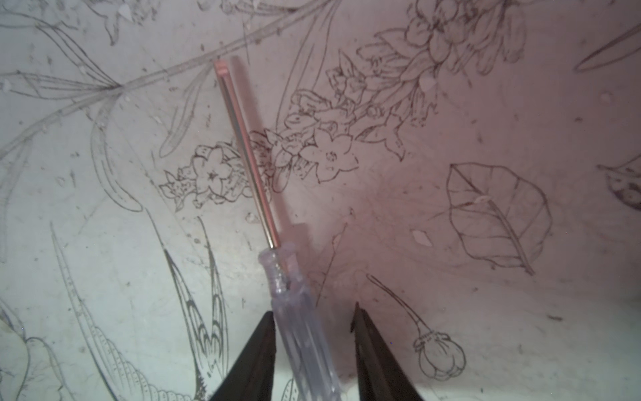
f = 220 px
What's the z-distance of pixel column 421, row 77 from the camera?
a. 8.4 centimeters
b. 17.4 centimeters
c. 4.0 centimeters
a.
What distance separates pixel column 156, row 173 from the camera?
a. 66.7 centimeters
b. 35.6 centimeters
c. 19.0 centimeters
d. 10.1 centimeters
d.
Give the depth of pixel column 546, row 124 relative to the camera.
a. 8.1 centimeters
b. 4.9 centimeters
a.
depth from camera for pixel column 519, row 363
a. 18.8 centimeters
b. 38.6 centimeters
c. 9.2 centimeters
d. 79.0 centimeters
c.
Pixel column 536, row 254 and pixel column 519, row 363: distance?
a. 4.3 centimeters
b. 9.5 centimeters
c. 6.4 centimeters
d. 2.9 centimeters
a.
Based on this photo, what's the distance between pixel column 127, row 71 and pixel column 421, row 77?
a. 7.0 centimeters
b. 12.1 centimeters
b.
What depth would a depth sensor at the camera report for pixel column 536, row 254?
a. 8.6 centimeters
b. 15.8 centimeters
a.
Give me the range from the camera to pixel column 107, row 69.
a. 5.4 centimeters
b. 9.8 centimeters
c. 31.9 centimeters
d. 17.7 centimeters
b.
